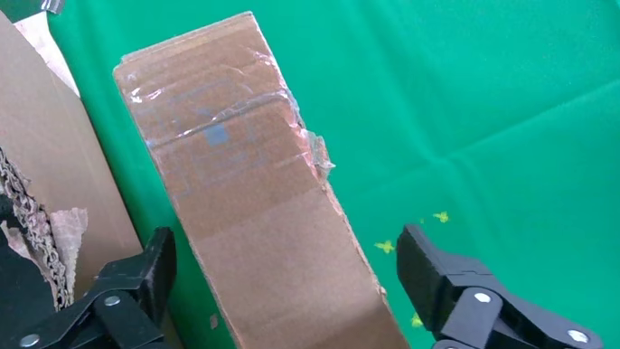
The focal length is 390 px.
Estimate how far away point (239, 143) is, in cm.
13.6
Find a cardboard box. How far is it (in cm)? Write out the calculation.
Pixel: (237, 154)
Edge pixels: (198, 259), (334, 197)
Apparent span = √((334 - 198)² + (259 - 197)²) = 149 px
True span ≈ 5.2 cm
Distance = focal length · true span / apparent span = 390 · 5.2 / 149 = 13.6 cm
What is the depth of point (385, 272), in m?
0.370
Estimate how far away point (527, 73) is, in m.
0.382
